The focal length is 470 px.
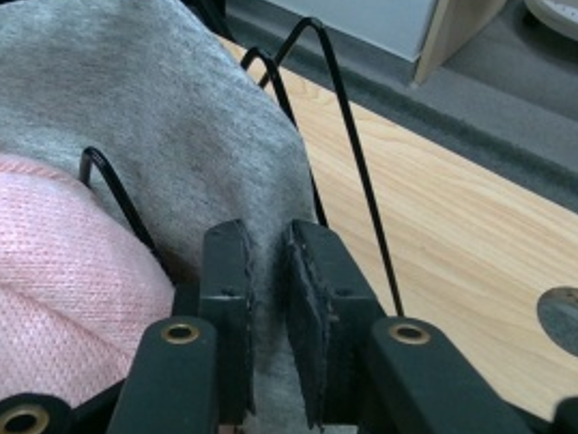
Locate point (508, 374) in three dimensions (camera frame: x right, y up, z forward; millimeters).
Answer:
(121, -89, 276)

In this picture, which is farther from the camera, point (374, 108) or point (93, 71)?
point (374, 108)

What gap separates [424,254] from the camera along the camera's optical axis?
0.33 metres

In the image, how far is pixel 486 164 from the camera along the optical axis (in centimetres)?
126.1

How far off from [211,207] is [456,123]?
136.0 cm

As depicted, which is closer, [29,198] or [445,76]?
[29,198]

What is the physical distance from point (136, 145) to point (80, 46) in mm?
28

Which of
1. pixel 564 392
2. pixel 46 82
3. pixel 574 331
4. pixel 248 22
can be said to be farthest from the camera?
pixel 248 22

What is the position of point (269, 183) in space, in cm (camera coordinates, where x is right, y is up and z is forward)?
(-0.4, 0.7, 10.0)

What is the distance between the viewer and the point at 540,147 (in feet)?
4.30

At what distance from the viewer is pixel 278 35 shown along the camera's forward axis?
5.225 ft

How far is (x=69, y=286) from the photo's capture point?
90 mm

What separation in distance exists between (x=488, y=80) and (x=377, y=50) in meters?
0.34

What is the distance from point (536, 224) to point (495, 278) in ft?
0.20

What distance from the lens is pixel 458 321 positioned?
0.968 ft

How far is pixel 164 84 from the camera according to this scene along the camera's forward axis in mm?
106

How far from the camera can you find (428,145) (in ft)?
1.30

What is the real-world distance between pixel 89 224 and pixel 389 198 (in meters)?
0.28

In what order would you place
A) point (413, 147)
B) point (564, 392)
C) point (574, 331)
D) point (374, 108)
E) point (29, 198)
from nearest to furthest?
point (29, 198), point (564, 392), point (574, 331), point (413, 147), point (374, 108)

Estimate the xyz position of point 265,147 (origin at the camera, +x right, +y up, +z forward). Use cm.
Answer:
(-0.5, 1.5, 9.9)

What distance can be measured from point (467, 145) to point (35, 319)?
133.3cm

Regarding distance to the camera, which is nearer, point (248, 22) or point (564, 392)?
point (564, 392)

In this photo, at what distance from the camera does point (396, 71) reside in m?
1.46
